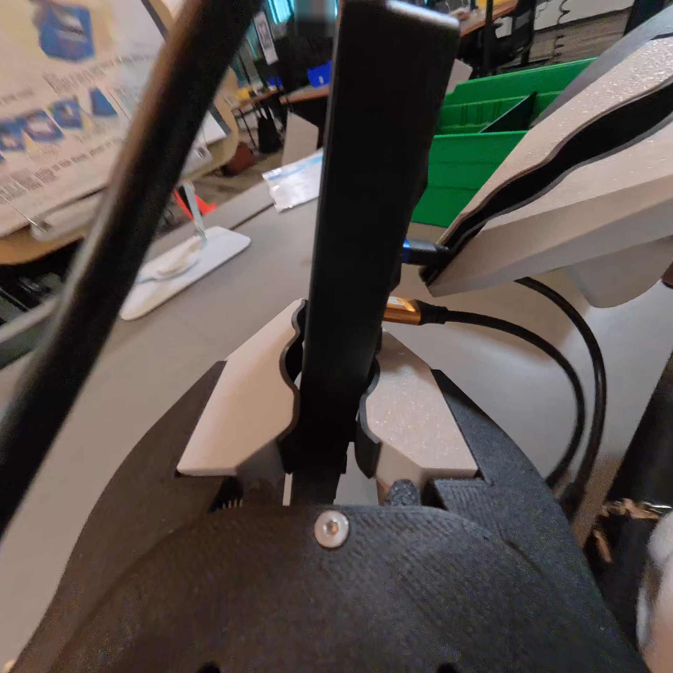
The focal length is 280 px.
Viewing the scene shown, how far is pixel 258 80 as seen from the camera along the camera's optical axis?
4493 millimetres

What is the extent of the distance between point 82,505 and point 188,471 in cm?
24.7

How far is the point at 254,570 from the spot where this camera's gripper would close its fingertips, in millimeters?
120

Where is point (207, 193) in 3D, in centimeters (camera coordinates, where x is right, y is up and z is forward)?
(-167.0, 184.6, 365.0)

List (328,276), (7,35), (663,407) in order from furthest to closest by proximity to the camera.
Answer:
(7,35), (663,407), (328,276)

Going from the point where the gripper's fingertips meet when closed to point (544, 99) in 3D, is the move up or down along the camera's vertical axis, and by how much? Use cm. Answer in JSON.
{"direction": "up", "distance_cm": 28.2}

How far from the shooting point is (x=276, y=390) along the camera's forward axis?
0.277 feet

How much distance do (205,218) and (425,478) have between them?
2.324ft

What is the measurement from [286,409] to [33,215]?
0.386 meters

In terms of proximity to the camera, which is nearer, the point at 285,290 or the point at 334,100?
the point at 334,100

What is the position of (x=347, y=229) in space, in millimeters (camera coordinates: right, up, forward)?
(2, 24, 64)

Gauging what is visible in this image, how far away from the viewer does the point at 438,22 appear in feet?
0.151

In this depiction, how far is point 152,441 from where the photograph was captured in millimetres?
69

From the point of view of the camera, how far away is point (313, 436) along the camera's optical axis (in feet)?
0.318

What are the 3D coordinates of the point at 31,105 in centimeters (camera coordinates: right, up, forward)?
(-30.5, 23.0, 28.2)

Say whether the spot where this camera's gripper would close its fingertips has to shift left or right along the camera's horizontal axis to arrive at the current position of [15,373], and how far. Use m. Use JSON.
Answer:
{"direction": "left", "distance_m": 0.434}

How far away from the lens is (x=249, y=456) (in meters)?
0.066

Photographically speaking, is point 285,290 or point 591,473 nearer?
point 591,473

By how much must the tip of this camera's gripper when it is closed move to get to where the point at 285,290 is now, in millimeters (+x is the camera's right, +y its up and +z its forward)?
(-63, 43, 198)

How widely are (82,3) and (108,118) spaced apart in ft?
0.378

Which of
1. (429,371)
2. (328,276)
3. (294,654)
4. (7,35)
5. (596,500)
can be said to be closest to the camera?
(294,654)

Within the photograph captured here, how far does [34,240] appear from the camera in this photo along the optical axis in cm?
29.5

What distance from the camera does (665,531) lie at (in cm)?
16.7

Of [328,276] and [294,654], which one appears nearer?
[294,654]

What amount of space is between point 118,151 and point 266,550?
42.5cm

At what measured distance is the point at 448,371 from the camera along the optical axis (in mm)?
216

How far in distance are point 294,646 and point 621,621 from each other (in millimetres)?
228
